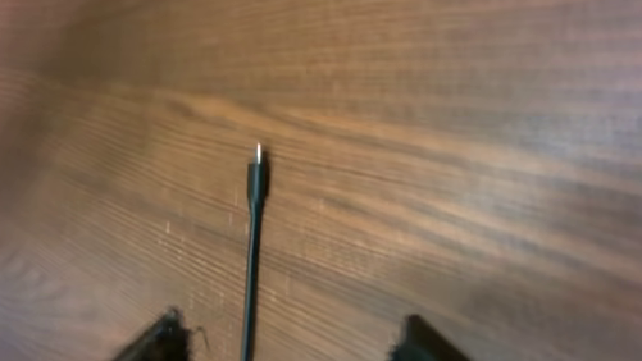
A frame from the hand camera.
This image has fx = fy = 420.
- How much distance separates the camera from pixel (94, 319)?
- I'd estimate 11.8 inches.
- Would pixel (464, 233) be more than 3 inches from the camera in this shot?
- Yep
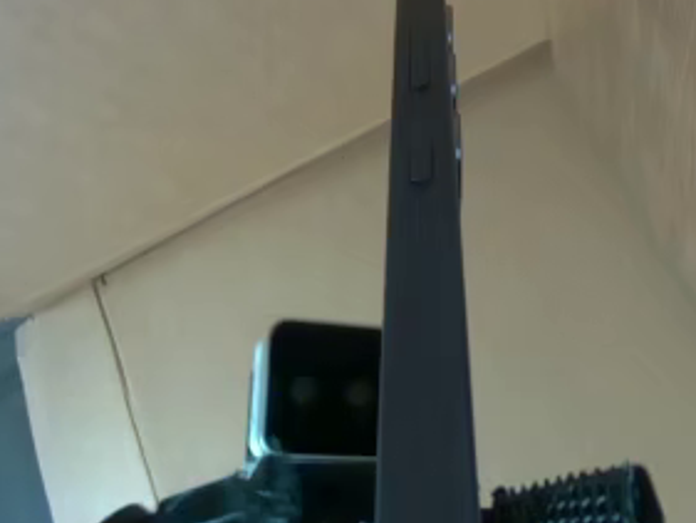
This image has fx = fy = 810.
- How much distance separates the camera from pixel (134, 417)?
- I'd estimate 41.6 inches.
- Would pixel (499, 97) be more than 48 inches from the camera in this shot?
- Nope
